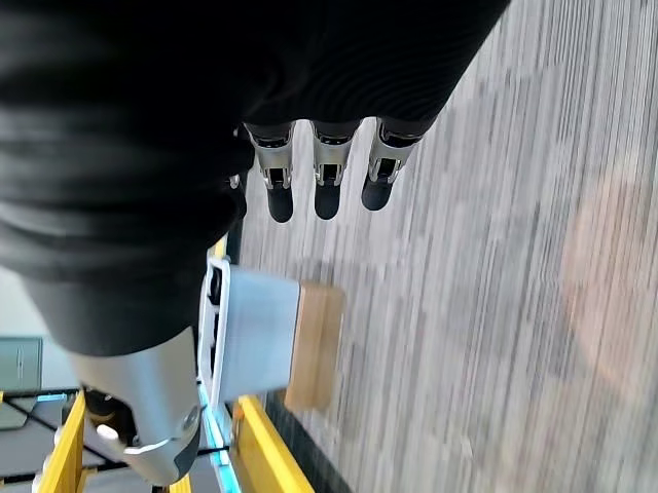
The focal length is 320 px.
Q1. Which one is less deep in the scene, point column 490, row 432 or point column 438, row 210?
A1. Point column 490, row 432.

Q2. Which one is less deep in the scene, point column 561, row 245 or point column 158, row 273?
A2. Point column 158, row 273.

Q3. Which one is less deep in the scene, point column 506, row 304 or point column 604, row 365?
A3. Point column 604, row 365.

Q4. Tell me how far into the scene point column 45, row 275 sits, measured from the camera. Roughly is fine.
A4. 0.07 m.

